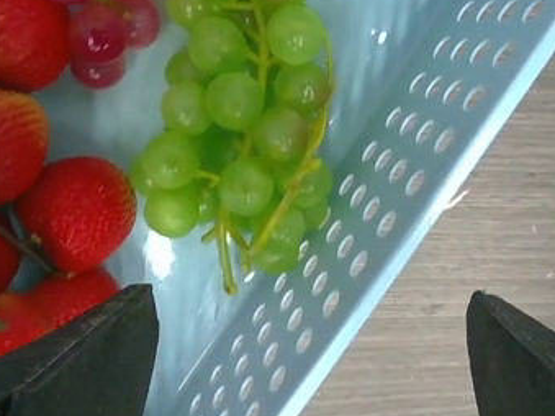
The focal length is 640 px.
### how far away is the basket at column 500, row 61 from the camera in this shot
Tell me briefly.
It's roughly 17.8 centimetres from the lens.

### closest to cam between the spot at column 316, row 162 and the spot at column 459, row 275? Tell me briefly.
Pretty sure it's the spot at column 316, row 162.

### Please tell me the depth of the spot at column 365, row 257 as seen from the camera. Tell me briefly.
I'd say 18.9 centimetres.

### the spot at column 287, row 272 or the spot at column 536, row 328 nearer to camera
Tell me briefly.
The spot at column 536, row 328 is closest.

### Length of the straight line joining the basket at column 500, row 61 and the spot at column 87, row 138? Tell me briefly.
Straight line: 14.7 centimetres.

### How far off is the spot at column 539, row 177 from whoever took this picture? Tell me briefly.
That's 26.8 centimetres.

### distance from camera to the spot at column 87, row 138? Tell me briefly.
Estimated at 24.1 centimetres.

